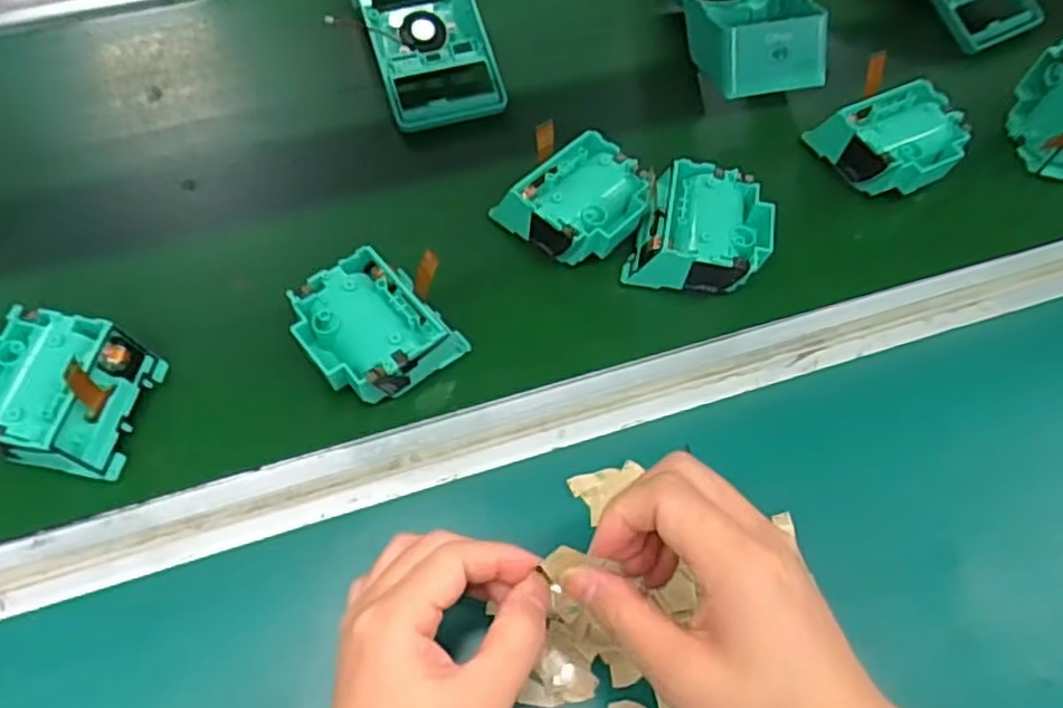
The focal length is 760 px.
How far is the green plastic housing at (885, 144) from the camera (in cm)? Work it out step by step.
Endpoints: (837, 172), (963, 112)
True size ≈ 9.1 cm
Apparent size = √((963 − 837)² + (172 − 112)²) = 140 px
Depth = focal length × true size ÷ apparent size = 760 × 9.1 ÷ 140 = 49.4 cm
